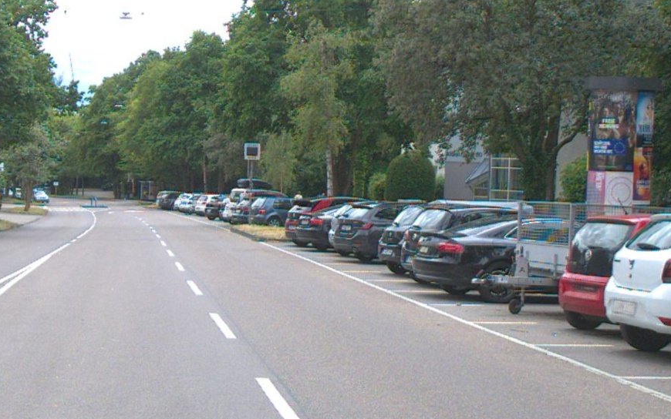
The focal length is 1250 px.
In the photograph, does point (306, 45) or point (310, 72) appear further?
point (306, 45)

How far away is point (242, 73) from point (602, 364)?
43.4 metres

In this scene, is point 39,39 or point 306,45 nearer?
point 39,39

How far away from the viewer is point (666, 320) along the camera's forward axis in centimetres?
1301

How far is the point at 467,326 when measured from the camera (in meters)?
16.1

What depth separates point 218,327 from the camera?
1477 cm

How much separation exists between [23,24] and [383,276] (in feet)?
107

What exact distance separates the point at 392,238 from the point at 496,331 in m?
10.5

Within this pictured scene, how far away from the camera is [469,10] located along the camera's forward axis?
29652 millimetres

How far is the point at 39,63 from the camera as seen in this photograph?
50.4m

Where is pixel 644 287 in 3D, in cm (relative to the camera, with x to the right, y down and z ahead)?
(320, 78, 1346)

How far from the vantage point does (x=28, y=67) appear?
43.4 metres

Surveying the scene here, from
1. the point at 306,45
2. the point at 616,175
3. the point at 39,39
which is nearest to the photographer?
the point at 616,175

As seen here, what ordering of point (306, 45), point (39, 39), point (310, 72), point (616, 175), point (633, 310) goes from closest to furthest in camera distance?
1. point (633, 310)
2. point (616, 175)
3. point (310, 72)
4. point (39, 39)
5. point (306, 45)

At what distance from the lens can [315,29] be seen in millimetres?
58309

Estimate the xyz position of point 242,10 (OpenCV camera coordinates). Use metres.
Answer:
(-4.70, -9.64, 62.86)

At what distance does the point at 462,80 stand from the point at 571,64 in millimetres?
4088

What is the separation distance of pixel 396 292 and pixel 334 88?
1043 inches

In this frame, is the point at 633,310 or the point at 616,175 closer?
the point at 633,310

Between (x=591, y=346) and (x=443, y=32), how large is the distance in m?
17.7

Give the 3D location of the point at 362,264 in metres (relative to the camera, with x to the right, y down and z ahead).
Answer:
(0.62, 1.21, 29.24)

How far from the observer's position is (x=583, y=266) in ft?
52.1

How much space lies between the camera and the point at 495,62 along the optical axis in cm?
3277
